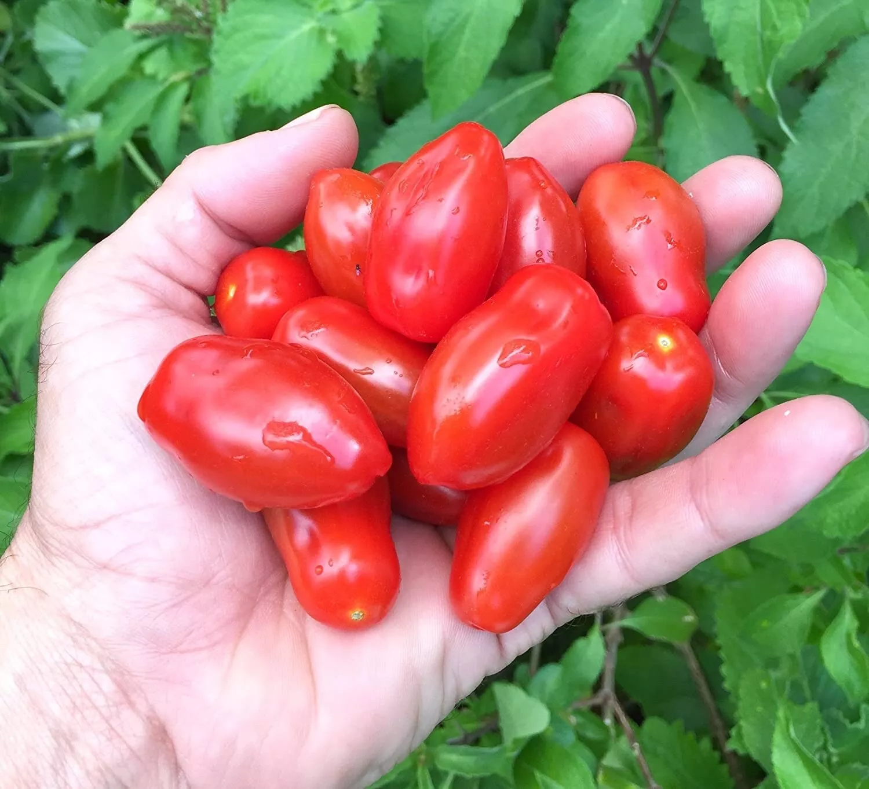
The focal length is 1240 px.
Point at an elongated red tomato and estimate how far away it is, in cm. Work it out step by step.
Location: (263, 422)
Edge pixels: (150, 382), (389, 467)
Span in the image = √((389 - 150)² + (467 - 382)²) = 254 px
True span ≈ 4.4 cm
Distance from the camera = focal length × true span / span in the image = 1240 × 4.4 / 254 = 21.5 cm
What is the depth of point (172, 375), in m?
0.218
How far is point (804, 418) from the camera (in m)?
0.212
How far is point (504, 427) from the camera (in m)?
0.213
